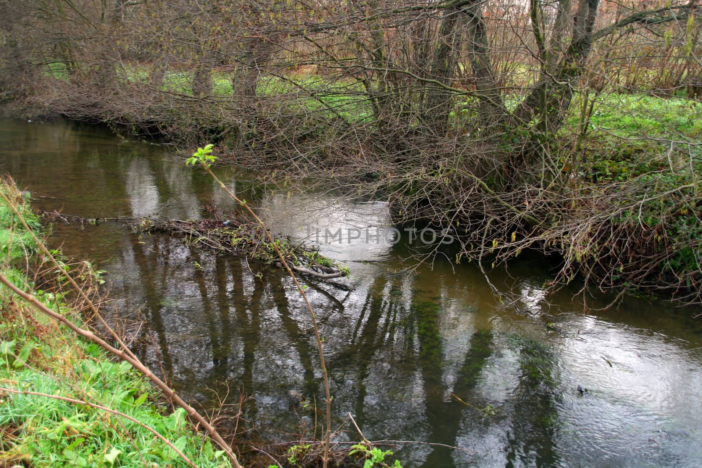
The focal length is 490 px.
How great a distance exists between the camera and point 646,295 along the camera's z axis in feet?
22.6

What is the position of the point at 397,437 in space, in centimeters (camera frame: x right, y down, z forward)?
(39, 169, 407)

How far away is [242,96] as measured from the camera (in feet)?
26.4

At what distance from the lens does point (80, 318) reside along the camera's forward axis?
4359 millimetres

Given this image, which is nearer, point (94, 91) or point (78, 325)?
point (78, 325)

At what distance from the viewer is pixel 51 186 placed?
36.2 ft

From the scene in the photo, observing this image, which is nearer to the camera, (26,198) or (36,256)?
(36,256)

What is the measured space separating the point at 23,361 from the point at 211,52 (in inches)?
230

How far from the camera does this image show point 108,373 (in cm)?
396

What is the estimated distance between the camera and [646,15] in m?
6.75

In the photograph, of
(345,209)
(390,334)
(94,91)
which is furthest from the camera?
(94,91)

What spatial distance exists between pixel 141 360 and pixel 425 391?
9.17ft

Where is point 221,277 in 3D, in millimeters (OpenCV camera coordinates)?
(-1886, 638, 7121)

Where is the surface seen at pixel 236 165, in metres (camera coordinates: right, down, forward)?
(-2.01, -1.21, 8.56)

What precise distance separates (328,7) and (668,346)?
21.0 feet

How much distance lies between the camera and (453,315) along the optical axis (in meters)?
6.36

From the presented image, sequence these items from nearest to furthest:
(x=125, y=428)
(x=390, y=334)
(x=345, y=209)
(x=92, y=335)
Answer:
(x=92, y=335)
(x=125, y=428)
(x=390, y=334)
(x=345, y=209)

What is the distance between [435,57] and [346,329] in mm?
4744

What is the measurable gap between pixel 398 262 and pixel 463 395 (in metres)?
3.60

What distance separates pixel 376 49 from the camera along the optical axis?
752cm

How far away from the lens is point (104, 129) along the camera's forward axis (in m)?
20.0

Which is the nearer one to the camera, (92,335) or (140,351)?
(92,335)

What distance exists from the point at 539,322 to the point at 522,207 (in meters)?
1.90
